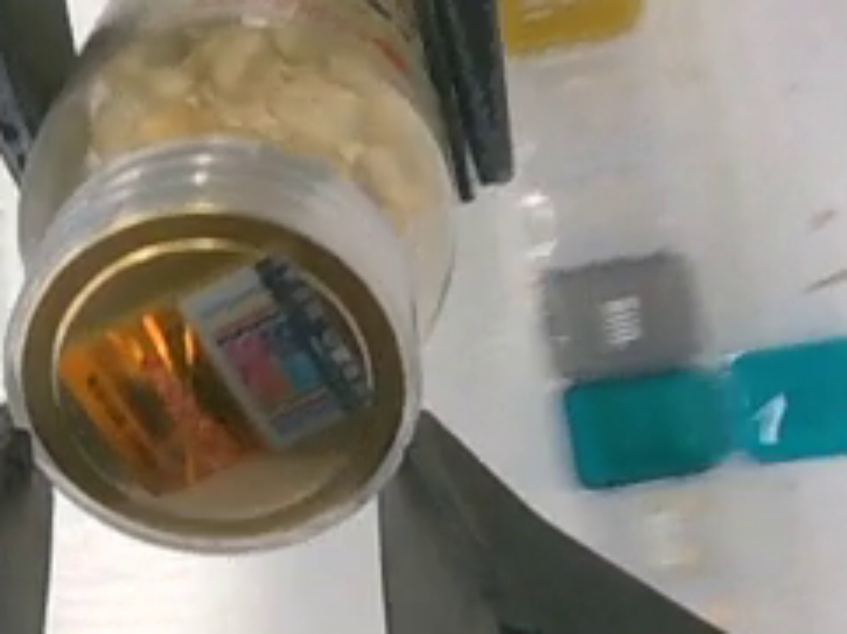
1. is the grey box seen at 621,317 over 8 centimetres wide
no
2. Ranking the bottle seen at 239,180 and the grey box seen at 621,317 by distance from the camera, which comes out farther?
the grey box
